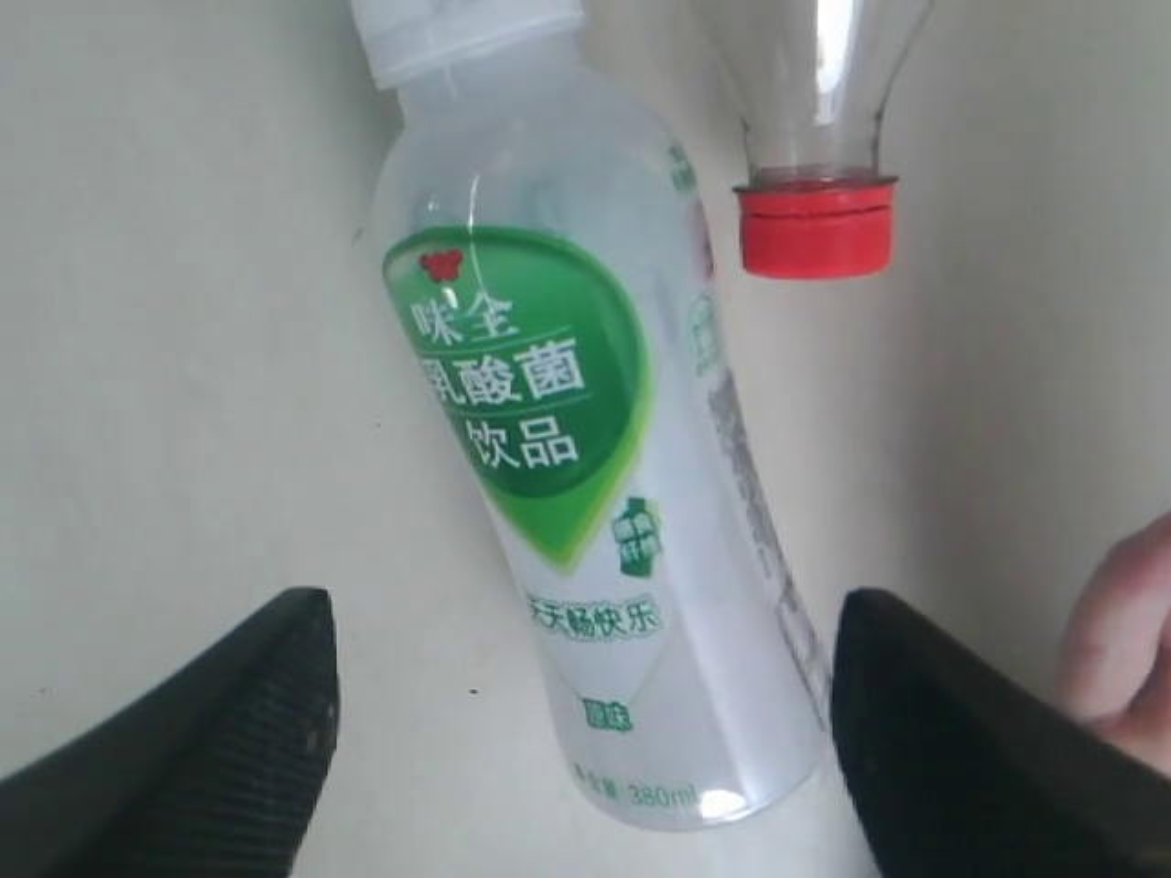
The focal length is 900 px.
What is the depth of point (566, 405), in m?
0.157
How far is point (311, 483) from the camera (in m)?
0.217
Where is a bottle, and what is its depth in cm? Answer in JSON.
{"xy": [538, 227], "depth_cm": 14.9}
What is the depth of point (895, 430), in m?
0.239
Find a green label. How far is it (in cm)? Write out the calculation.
Location: (522, 328)
Endpoints: (472, 229), (610, 500)
Span in pixels = sqrt((610 - 472)**2 + (500 - 229)**2) = 304 px
True span ~ 5.4 cm
Distance = focal length * true span / span in pixels = 900 * 5.4 / 304 = 16.0 cm
